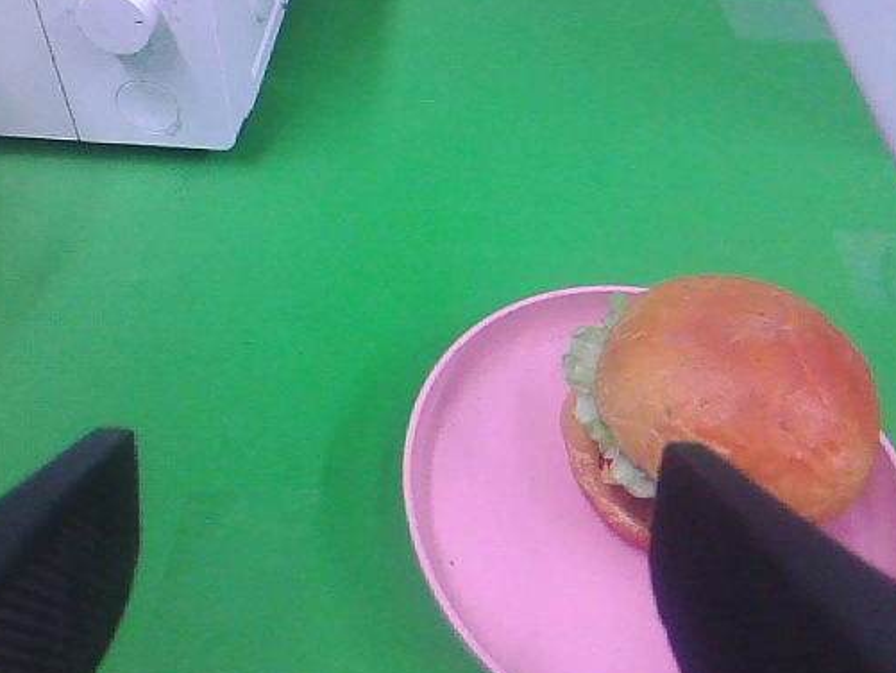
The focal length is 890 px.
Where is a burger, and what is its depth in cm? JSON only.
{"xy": [730, 364], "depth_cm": 31.8}
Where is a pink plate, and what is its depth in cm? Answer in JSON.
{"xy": [535, 582], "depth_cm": 36.3}
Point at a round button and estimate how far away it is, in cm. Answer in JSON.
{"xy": [117, 15], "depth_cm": 44.0}
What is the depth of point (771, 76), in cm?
60.1
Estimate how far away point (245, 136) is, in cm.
55.0
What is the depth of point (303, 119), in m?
0.563
